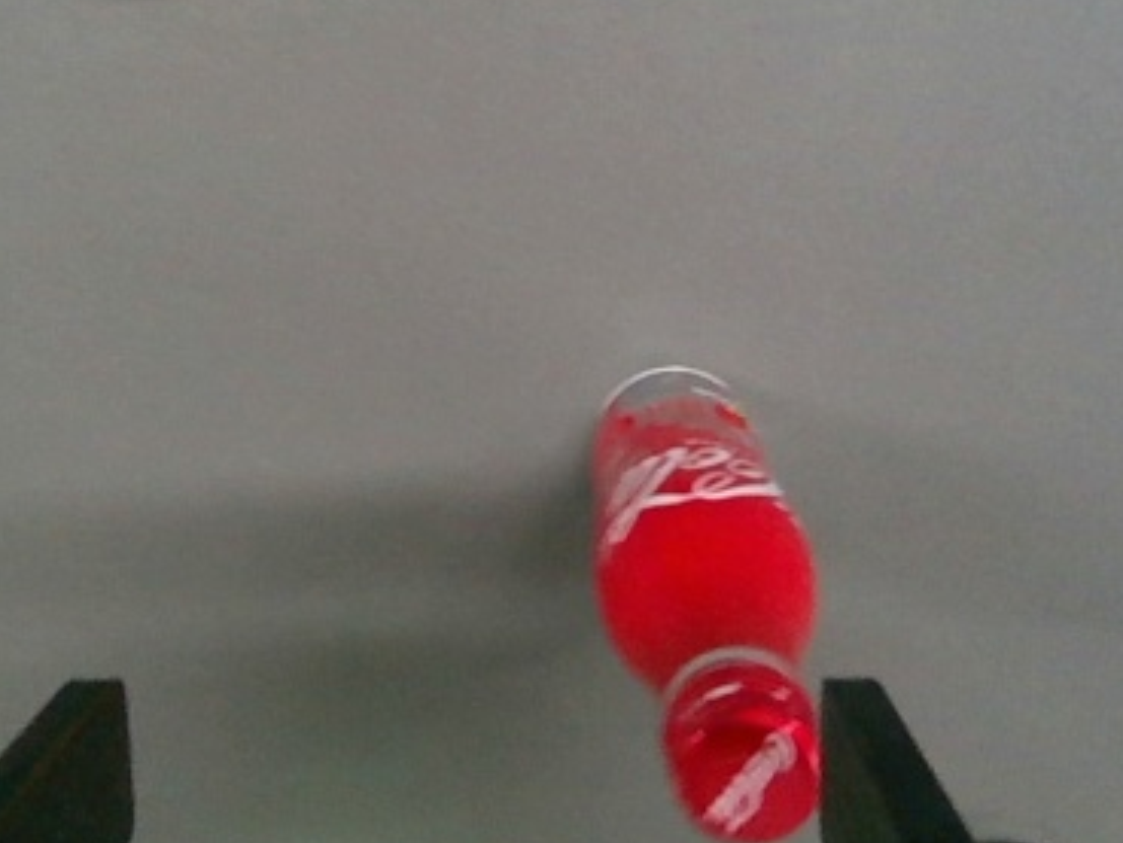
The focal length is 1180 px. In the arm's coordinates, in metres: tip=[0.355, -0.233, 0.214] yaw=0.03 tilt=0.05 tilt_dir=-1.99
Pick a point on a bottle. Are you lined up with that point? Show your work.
Bottle: at (707, 579)
Going straight down, the gripper lands at: (521, 348)
Offset right in the picture ≈ 0.042 m
Offset up in the picture ≈ -0.016 m
Picture right, in the arm's axes = (cos(yaw), sin(yaw)) = (cos(0.03), sin(0.03)) = (1.000, 0.030)
Picture up, in the arm's axes = (-sin(yaw), cos(yaw)) = (-0.030, 1.000)
Move = offset right × picture right + offset up × picture up = 0.042 × (1.000, 0.030) + (-0.016) × (-0.030, 1.000) = (0.042, -0.015) m
Goal = tip + move = (0.355, -0.233) + (0.042, -0.015) = (0.397, -0.248) m
Distance to move = √(0.042² + (-0.015)²) = 0.045 m
Lined up (within 0.02 m)? 0.045 ≥ 0.02, so no
